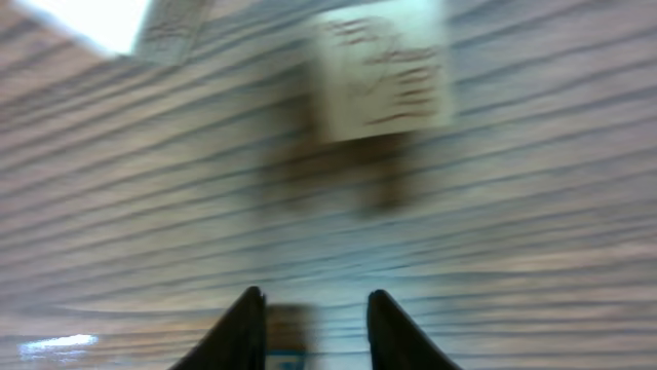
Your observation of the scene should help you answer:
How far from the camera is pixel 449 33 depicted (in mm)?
102

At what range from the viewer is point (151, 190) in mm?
125

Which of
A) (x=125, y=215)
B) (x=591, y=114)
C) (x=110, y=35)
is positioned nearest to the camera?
(x=110, y=35)

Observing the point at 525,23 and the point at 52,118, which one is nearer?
the point at 525,23

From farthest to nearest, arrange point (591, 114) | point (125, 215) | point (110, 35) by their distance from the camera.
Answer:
1. point (125, 215)
2. point (591, 114)
3. point (110, 35)

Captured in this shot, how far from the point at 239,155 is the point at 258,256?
0.039m

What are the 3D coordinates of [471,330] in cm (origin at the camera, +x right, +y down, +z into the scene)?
(5.7, 5.7, 12.8)

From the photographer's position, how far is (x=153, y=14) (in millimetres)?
84

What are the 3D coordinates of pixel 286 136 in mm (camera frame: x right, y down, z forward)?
(-13, -16, 115)

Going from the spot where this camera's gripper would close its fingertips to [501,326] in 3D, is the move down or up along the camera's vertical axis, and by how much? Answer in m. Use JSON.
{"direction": "down", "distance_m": 0.020}

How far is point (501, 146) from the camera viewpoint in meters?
0.109

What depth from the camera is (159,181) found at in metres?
0.124

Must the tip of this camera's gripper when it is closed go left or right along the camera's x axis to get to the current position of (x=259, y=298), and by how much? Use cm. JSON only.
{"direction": "left", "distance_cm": 1.7}

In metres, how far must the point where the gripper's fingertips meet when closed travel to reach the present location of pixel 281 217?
0.040

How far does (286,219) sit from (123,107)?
0.070m

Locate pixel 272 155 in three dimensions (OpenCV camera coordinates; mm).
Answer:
(-19, -10, 117)

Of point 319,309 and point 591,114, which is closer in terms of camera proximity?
point 591,114

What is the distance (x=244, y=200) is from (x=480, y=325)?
0.334 feet

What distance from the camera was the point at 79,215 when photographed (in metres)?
0.131

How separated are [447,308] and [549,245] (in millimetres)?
43

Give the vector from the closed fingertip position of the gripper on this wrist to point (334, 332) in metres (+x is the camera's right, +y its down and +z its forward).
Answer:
(0.004, 0.025, 0.039)

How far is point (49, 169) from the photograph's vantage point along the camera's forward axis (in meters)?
0.127

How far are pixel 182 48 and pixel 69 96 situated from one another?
5.0cm

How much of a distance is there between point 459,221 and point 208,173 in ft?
0.300

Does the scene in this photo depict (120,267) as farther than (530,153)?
Yes

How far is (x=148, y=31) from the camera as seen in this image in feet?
0.279

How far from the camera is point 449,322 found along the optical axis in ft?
0.420
